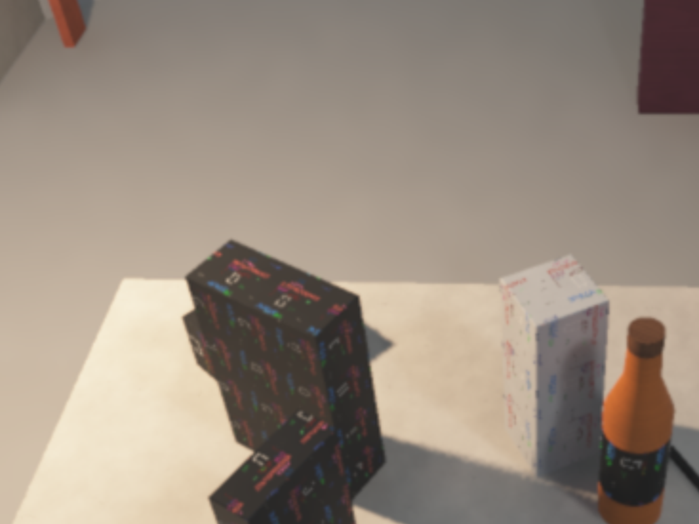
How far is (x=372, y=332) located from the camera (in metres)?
1.18

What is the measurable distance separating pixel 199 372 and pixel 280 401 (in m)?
0.22

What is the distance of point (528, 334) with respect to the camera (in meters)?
0.90

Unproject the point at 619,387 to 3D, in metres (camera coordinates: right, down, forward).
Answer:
(0.221, 0.103, 0.855)

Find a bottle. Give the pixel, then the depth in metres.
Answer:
(637,433), 0.854 metres

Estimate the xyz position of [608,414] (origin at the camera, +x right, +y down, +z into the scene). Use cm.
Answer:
(21.6, 12.7, 87.0)

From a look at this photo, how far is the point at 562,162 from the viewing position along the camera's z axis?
8.502ft

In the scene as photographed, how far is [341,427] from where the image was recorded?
0.95 m

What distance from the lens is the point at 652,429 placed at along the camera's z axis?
0.85 metres

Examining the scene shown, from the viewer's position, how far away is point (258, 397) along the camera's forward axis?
1.00m

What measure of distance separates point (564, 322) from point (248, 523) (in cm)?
30.4

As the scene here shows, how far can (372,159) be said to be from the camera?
2691 mm

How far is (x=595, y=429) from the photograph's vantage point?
0.99 m

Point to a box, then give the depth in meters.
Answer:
(553, 362), 0.909 meters
